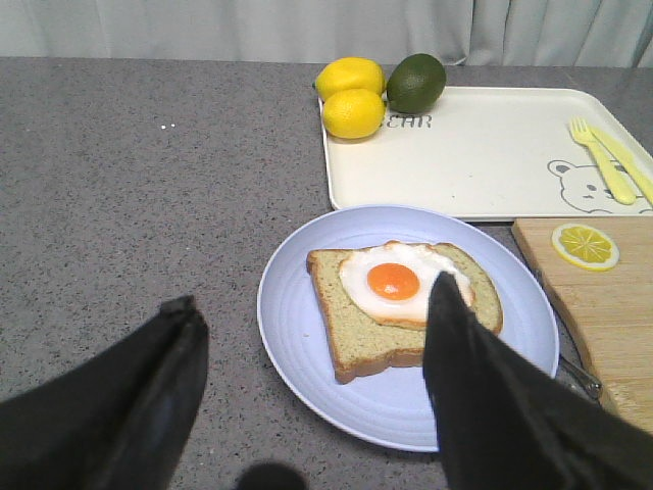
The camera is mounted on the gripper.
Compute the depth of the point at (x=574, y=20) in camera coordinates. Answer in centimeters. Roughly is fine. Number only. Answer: 74
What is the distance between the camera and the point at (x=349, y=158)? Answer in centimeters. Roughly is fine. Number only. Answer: 57
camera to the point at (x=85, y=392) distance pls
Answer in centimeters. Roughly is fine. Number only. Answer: 7
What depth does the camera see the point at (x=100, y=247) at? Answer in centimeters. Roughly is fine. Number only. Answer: 45
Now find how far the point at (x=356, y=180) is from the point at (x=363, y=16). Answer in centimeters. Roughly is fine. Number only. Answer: 30
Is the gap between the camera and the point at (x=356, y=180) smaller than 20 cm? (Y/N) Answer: N.
